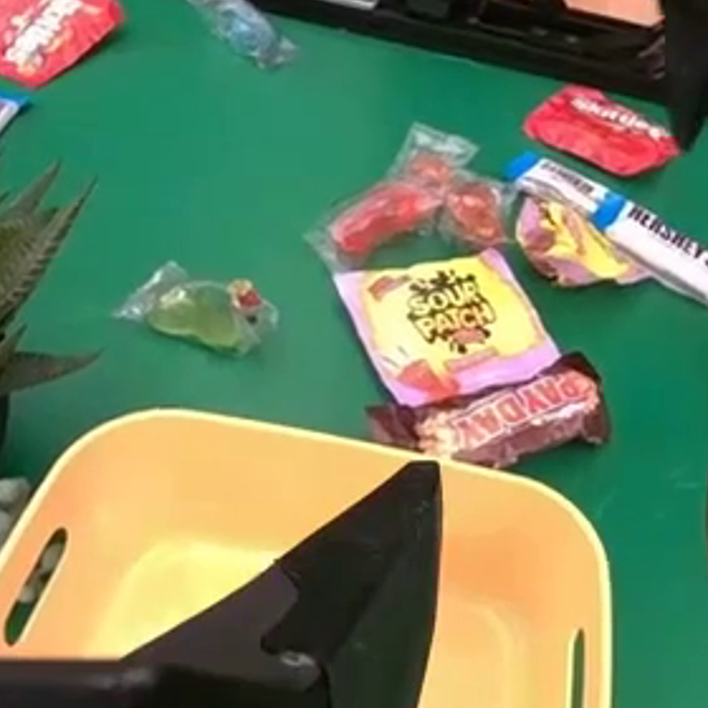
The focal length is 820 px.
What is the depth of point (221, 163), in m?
0.41
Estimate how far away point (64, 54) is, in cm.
44.7
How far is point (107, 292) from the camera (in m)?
0.34
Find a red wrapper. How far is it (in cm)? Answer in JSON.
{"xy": [577, 122], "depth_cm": 48.2}
